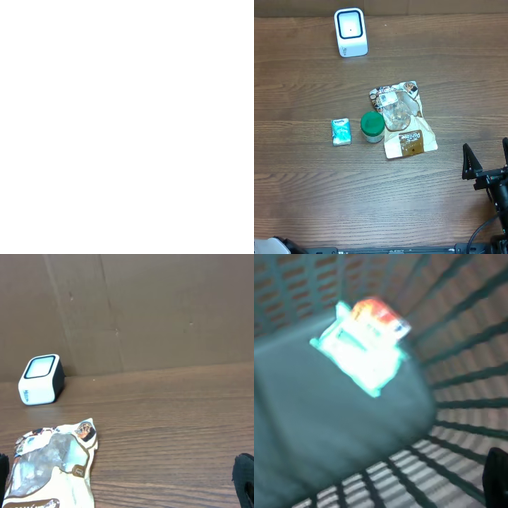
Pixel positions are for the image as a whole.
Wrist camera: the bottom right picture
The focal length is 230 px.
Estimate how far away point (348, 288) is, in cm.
30.5
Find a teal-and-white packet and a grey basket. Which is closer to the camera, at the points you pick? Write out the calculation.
Teal-and-white packet: pixel (361, 344), depth ≈ 33.5 cm
Grey basket: pixel (480, 395), depth ≈ 25.3 cm
Compare the depths: 25.3 < 33.5
Answer: grey basket
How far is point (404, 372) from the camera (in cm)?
35.4
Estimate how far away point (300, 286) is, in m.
0.260
